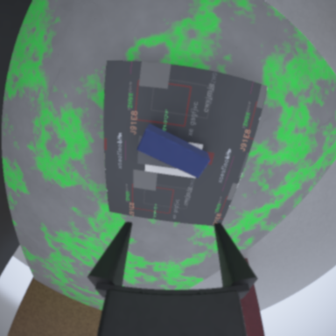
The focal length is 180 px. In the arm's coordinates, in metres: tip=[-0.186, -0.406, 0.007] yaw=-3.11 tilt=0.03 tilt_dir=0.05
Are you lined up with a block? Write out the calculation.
Block: at (173, 151)
Going straight down, the gripper lands at: (175, 176)
Error right in the picture ≈ -0.002 m
Error up in the picture ≈ 0.044 m
Picture right, in the arm's axes = (cos(yaw), sin(yaw)) = (cos(-3.11), sin(-3.11)) = (-1.000, -0.032)
Picture up, in the arm's axes = (-sin(yaw), cos(yaw)) = (0.032, -1.000)
Move = error right · picture right + error up · picture up = -0.002 · (-1.000, -0.032) + 0.044 · (0.032, -1.000) = (0.003, -0.044) m
New position = tip + move = (-0.186, -0.406) + (0.003, -0.044) = (-0.183, -0.450) m
Distance to move = √(0.003² + (-0.044)²) = 0.044 m
Lined up (within 0.02 m)? 0.044 ≥ 0.02, so no
